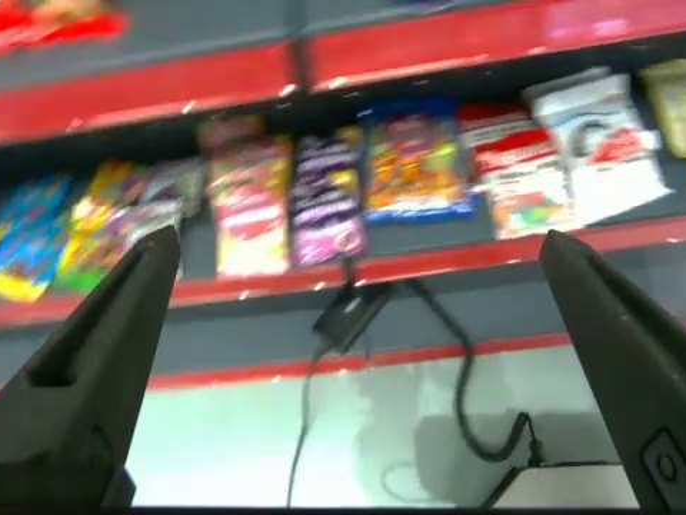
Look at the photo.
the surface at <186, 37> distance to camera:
0.397 m
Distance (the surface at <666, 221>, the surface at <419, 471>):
0.707 m
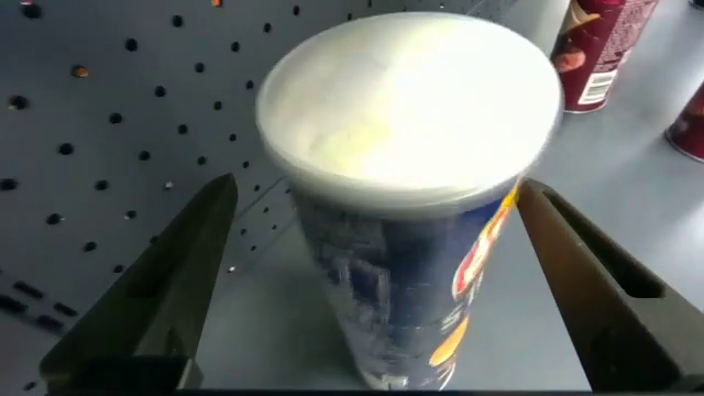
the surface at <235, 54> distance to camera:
0.221 m
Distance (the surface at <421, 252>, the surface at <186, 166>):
0.191 m
